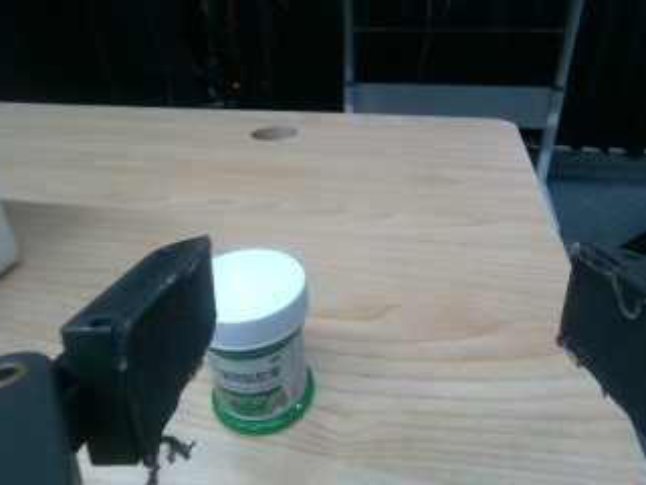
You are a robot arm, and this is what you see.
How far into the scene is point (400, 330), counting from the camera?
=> 20.1 cm
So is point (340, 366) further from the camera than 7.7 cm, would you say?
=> yes
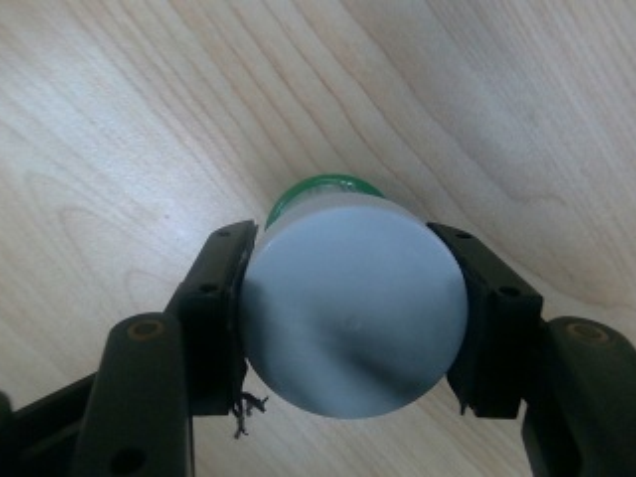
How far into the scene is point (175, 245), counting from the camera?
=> 14.6 cm
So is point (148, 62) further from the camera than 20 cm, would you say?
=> no
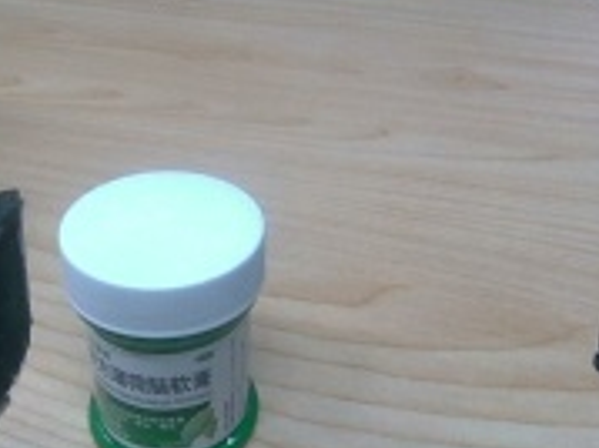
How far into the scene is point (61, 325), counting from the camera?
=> 19.3 cm
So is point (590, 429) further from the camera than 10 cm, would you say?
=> yes
